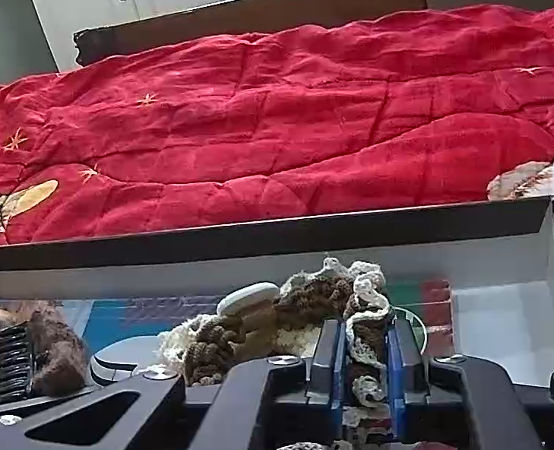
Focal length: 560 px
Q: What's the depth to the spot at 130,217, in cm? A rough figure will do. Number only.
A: 31
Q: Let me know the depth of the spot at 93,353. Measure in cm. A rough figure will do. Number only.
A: 23
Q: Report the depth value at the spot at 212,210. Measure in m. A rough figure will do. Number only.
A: 0.30
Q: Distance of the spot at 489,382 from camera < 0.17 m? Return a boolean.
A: True
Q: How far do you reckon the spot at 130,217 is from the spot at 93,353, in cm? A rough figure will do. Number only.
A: 10
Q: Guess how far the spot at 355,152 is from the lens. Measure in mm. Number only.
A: 310
